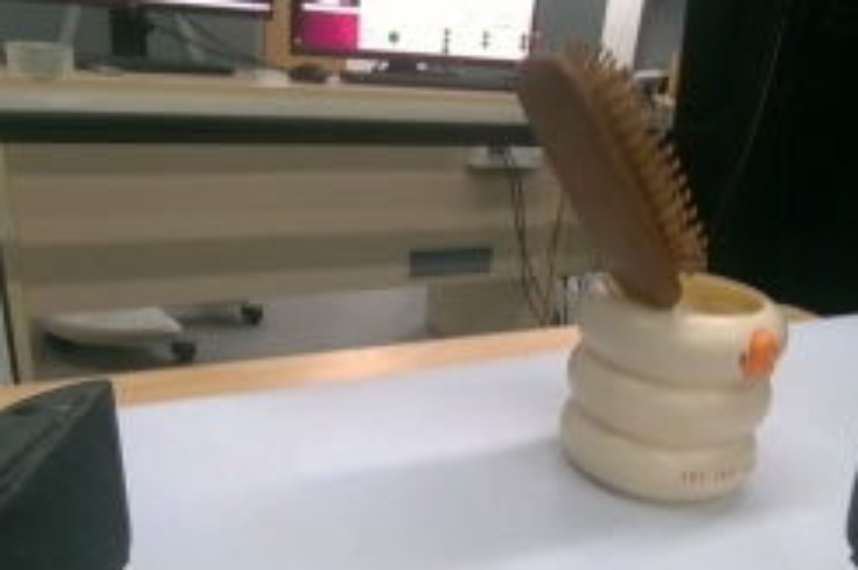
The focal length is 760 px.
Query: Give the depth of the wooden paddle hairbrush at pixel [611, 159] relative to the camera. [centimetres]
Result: I'd say 31.1 centimetres.
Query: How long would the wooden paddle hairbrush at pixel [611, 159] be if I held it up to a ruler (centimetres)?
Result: I'd put the wooden paddle hairbrush at pixel [611, 159] at 11.6 centimetres.
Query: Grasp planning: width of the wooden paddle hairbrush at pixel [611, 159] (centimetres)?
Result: About 4.9 centimetres across.
